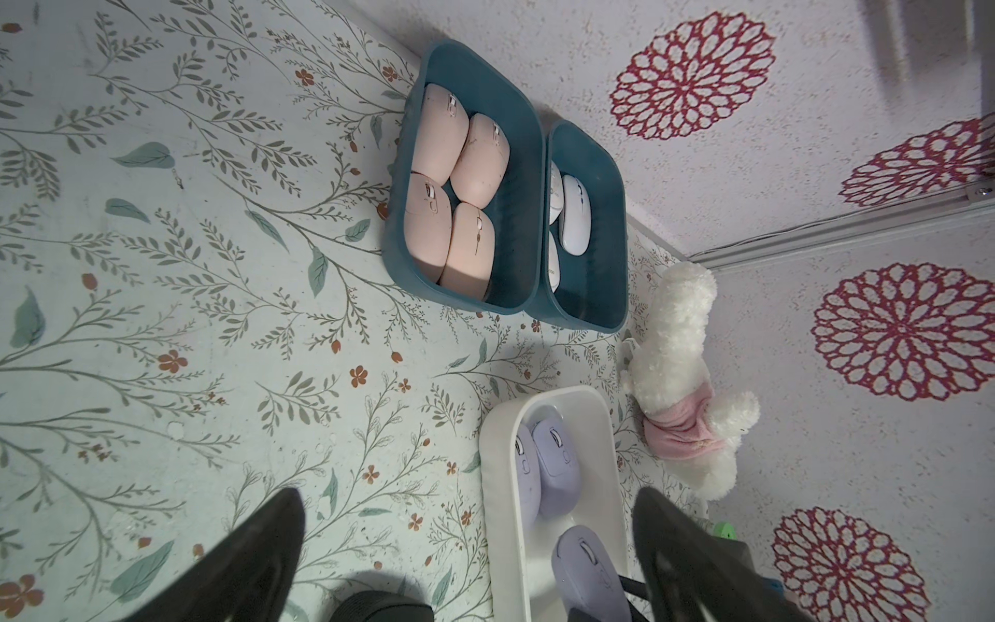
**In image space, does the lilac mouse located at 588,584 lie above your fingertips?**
no

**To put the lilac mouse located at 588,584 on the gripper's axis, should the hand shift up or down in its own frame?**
down

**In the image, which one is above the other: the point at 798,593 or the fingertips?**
the fingertips

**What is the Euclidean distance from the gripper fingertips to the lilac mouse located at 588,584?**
29.6 cm

